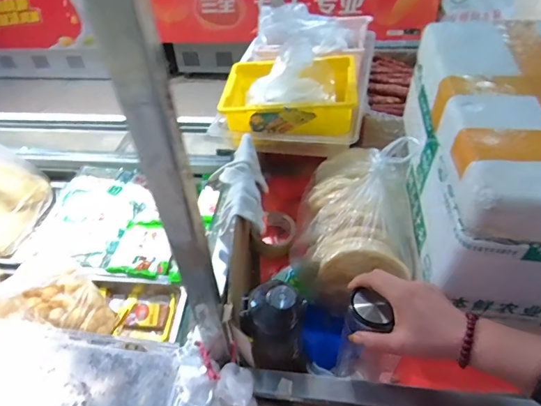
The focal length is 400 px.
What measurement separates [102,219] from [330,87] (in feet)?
2.436

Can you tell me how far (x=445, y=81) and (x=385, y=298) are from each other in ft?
1.107

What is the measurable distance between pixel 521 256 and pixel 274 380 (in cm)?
34.5

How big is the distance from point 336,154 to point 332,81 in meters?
0.200

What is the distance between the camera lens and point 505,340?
449 millimetres

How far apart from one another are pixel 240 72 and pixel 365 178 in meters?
0.450

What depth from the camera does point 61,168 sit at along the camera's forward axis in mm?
1327

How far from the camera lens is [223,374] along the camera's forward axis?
0.537 m

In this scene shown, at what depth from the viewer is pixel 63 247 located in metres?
1.093

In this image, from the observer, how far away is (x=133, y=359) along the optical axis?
0.650 m

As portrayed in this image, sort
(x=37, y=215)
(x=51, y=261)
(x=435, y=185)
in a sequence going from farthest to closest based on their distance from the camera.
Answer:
(x=37, y=215)
(x=51, y=261)
(x=435, y=185)

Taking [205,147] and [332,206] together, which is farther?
[205,147]

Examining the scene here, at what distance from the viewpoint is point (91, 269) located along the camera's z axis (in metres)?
1.016

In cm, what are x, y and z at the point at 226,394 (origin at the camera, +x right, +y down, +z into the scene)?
(-5.7, 24.4, 52.1)

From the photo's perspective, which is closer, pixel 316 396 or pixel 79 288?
pixel 316 396

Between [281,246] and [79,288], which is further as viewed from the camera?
[79,288]

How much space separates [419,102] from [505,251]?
33.9 centimetres

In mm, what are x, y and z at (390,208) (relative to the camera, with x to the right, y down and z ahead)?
(208, 8, 718)

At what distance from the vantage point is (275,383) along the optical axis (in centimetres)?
55.4

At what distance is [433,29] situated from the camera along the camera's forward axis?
2.380 ft

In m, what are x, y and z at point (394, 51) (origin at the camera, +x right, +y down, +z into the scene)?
(0.368, -0.451, 1.195)

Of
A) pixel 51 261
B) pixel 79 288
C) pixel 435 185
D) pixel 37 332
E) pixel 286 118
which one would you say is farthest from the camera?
pixel 51 261

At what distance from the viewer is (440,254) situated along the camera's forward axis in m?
0.569
